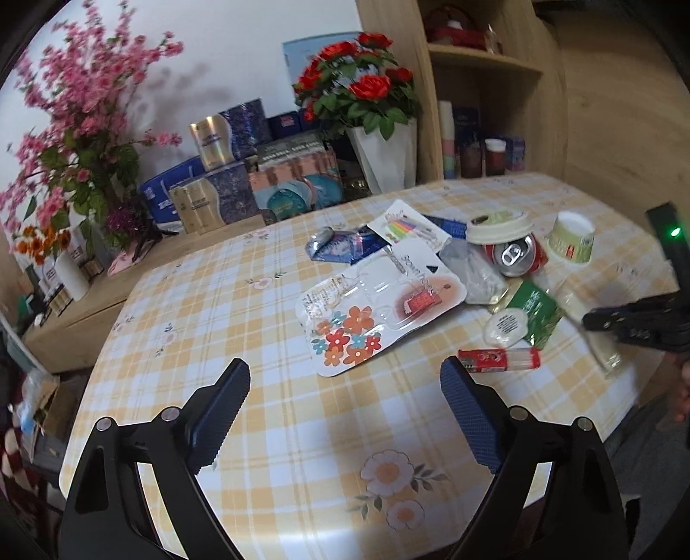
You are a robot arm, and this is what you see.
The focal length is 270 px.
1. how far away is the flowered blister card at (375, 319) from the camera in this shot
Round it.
25 centimetres or so.
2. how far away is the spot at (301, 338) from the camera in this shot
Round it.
29 centimetres or so.
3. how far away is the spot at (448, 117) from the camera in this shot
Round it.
53 centimetres or so.
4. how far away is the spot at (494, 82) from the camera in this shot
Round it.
61 centimetres or so.
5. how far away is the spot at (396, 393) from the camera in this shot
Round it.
21 centimetres or so.
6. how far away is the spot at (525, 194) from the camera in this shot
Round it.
49 centimetres or so.
